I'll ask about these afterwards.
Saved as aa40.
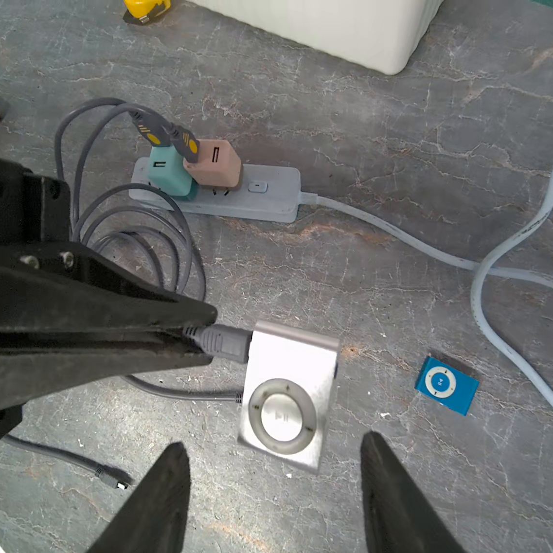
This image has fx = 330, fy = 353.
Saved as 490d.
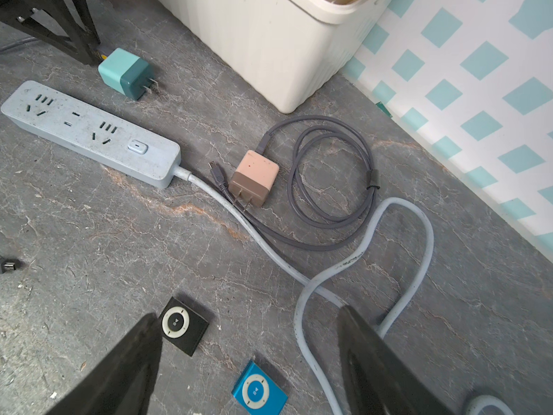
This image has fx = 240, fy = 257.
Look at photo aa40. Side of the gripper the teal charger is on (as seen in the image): left
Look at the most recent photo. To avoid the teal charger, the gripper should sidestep right.
